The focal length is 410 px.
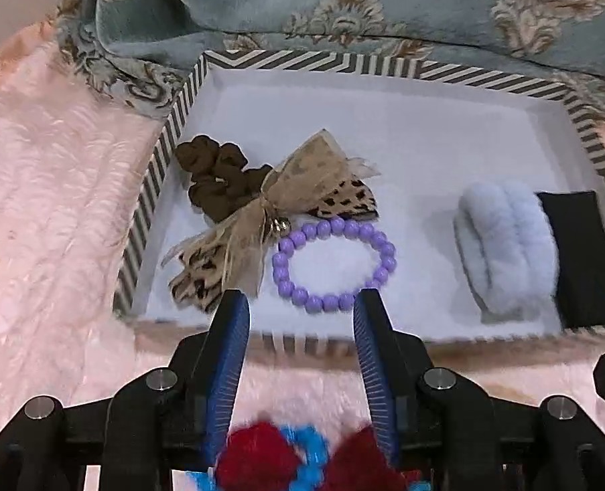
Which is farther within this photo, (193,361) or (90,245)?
(90,245)

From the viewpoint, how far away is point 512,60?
1.052 ft

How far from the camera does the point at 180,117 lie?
0.273 metres

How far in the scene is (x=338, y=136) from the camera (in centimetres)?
29.4

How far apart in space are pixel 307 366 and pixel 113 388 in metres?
0.105

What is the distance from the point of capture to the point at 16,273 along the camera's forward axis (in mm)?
236

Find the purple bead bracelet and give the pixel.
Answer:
(333, 265)

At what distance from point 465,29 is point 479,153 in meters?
0.119

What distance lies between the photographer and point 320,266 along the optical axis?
244 mm

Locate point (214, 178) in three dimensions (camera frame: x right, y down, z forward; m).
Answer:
(-0.056, -0.042, 0.252)

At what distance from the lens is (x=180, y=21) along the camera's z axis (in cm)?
33.4

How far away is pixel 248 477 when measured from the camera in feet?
0.537

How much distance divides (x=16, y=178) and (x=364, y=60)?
303mm

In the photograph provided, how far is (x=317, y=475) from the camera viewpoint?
15.9cm

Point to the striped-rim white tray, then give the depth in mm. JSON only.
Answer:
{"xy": [389, 61], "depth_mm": 303}

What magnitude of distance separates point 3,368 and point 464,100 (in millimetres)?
400

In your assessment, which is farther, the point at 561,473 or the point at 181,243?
the point at 181,243

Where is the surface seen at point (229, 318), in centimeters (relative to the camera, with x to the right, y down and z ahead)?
(-1.9, 1.9, 10.5)

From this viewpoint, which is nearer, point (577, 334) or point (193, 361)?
point (193, 361)
